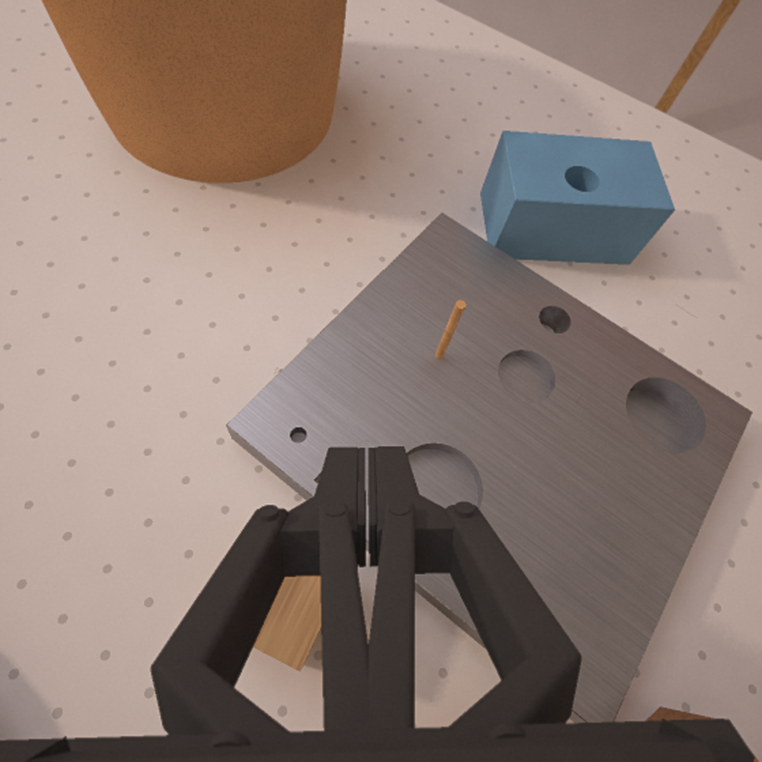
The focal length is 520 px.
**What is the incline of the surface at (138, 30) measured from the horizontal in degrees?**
89 deg

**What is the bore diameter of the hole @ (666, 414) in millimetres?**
39 mm

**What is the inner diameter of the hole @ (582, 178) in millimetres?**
19 mm

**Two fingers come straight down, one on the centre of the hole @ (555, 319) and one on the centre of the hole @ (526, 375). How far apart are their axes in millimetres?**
38 mm

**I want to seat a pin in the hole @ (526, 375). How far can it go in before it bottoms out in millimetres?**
6 mm

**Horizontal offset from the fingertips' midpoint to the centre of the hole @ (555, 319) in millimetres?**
141 mm

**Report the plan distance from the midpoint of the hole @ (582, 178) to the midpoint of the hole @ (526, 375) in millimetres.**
108 mm

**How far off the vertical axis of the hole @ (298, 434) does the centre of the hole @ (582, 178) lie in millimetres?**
195 mm

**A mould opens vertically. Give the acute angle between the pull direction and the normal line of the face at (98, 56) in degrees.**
87 deg

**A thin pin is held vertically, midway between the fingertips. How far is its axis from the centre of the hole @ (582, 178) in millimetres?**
204 mm

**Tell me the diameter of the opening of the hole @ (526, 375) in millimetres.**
28 mm

